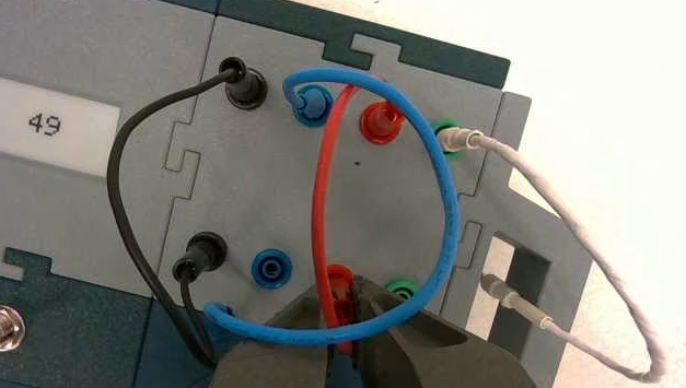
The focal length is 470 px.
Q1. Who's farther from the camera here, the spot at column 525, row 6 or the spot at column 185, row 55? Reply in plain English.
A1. That's the spot at column 525, row 6.

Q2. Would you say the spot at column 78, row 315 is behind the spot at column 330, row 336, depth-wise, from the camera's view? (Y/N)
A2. Y.

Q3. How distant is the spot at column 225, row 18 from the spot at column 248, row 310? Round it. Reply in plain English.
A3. Roughly 10 centimeters in a straight line.

